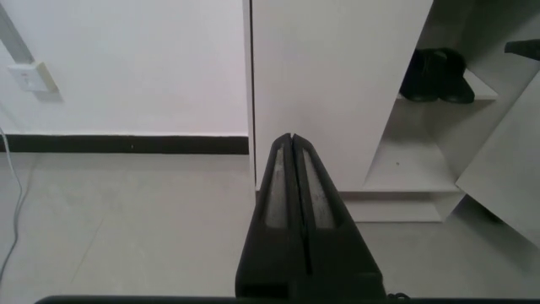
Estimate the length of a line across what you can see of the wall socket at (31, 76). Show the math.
Real size ≈ 6.3 cm
Edges: (30, 63), (33, 90)
Size in pixels = sqrt((33 - 30)^2 + (90 - 63)^2) = 27 px
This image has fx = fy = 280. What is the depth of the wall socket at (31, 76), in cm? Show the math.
Distance = focal length * real size / size in pixels = 280 * 6.3 / 27 = 65.3 cm
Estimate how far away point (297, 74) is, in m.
0.37
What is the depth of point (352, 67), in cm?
36.9
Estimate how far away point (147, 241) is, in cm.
59.9
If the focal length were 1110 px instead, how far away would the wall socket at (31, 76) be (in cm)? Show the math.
Distance = focal length * real size / size in pixels = 1110 * 6.3 / 27 = 259.0 cm
